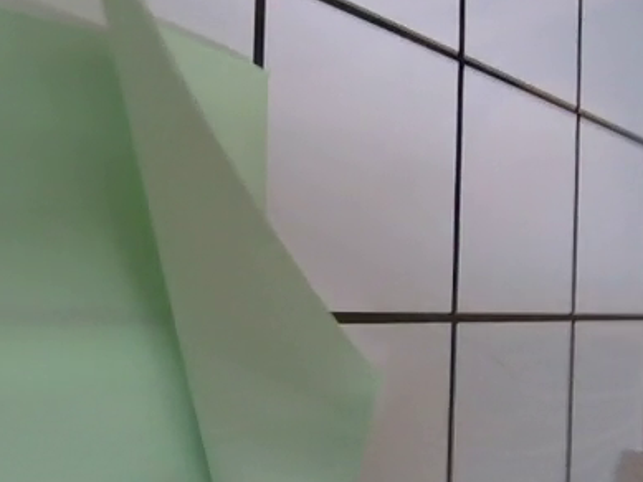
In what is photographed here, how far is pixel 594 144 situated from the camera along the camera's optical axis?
34.5 cm

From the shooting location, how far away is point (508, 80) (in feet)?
0.95

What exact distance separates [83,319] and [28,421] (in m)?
0.03

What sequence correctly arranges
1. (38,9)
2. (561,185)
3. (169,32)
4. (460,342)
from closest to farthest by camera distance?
1. (38,9)
2. (169,32)
3. (460,342)
4. (561,185)

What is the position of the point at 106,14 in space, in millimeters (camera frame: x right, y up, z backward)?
(-50, 53, -154)

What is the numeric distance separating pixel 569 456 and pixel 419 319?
14.0 cm

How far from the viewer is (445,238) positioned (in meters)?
0.25

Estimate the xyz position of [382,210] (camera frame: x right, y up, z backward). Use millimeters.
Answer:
(20, 10, -226)

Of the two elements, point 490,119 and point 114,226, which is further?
point 490,119

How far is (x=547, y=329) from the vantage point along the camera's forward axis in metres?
0.31

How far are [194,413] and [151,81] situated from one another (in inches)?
3.34

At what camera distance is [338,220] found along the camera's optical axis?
8.30 inches

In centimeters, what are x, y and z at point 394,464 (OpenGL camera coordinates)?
(2.5, -7.9, -22.6)

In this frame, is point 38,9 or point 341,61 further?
point 341,61

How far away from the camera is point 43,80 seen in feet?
0.48

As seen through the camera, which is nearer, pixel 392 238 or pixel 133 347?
pixel 133 347

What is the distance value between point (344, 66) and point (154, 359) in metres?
0.11

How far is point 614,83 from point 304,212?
0.782 ft

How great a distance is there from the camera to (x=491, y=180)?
0.902ft

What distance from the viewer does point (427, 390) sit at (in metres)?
0.24

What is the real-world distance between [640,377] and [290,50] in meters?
0.30

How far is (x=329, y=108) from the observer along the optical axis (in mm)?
210

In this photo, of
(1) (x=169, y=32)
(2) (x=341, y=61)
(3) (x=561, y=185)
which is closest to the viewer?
(1) (x=169, y=32)
